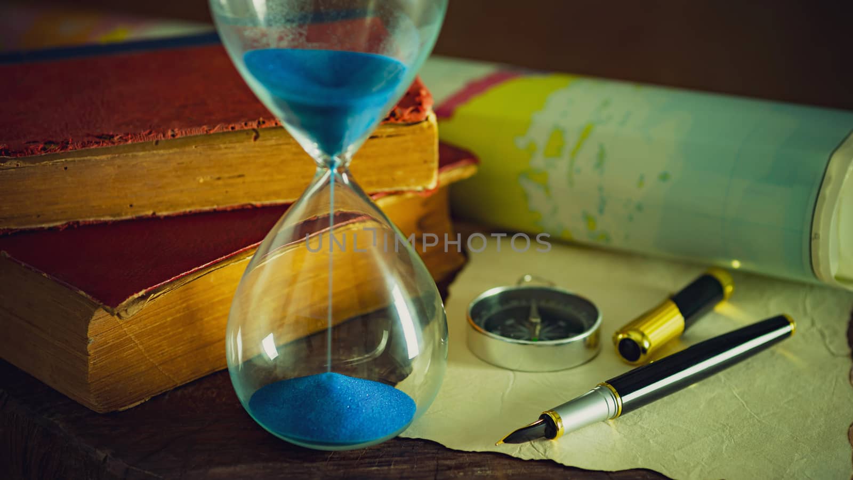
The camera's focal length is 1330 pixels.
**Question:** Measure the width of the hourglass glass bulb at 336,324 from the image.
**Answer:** 66 millimetres

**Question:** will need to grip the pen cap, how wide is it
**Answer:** 13 millimetres

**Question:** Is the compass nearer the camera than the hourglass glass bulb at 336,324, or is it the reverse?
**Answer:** the hourglass glass bulb

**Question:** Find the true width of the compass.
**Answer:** 46 millimetres

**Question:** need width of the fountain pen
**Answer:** 11 millimetres

